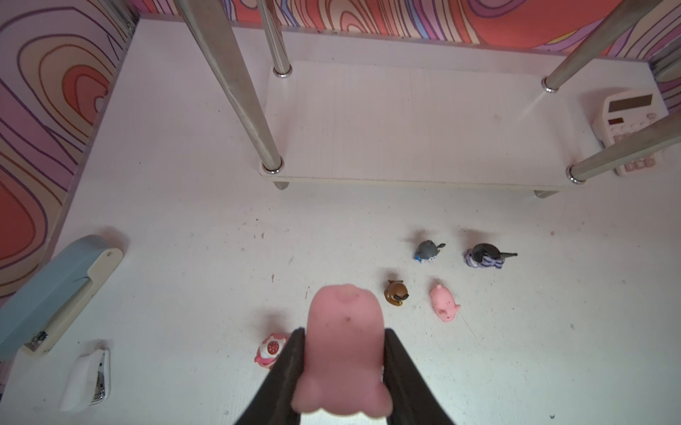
Prompt: Work out how far the pink pig located at (344, 323) is from the camera's viewpoint. Reply in plain English.
Response: The pink pig located at (344, 323) appears at a camera distance of 8.2 cm.

Prompt: Work out how far the spot at pixel (482, 283) is from the camera's viewpoint. Reply in plain English.
Response: The spot at pixel (482, 283) appears at a camera distance of 37.4 cm.

Prompt: Work out how far the spot at pixel (161, 161) is from the camera's viewpoint. Reply in plain English.
Response: The spot at pixel (161, 161) appears at a camera distance of 40.2 cm.

